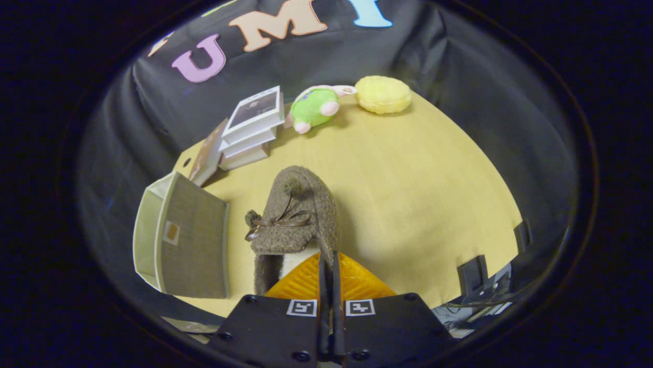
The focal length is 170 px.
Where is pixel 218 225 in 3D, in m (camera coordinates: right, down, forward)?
(-0.244, 0.104, 0.318)

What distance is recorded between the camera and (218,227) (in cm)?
31.3

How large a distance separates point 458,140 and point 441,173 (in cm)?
15.0

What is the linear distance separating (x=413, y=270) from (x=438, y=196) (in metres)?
0.166

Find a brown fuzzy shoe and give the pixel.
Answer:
(299, 214)

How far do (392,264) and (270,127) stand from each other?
16.96 inches

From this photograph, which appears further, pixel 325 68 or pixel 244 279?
pixel 325 68

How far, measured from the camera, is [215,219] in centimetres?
31.3

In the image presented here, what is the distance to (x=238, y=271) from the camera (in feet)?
0.905

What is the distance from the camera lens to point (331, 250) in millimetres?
134

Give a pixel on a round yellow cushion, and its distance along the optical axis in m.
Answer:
(383, 94), 0.380 m

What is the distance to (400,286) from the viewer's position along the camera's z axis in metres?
0.203

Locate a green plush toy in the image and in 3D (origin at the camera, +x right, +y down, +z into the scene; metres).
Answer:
[315,108], at (-0.030, -0.219, 0.390)

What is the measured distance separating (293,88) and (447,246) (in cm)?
85.8

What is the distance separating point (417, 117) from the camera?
1.322 feet

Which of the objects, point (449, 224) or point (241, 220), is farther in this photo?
point (241, 220)

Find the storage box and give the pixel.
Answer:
[178,240]

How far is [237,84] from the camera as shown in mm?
588

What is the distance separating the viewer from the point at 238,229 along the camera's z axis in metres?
0.338

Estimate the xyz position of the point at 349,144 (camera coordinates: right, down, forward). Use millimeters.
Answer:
(56, -112, 404)

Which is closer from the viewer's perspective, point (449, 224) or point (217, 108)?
point (449, 224)
